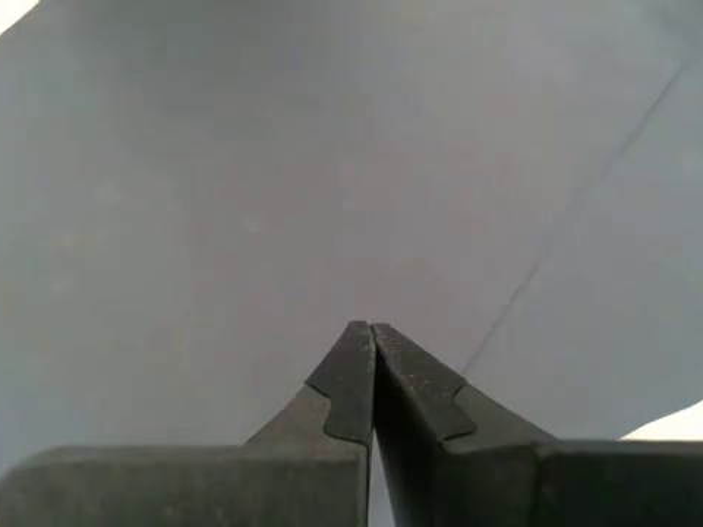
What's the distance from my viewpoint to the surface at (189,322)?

16.9cm

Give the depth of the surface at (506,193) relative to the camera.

18.5cm

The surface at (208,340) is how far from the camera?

16.7cm

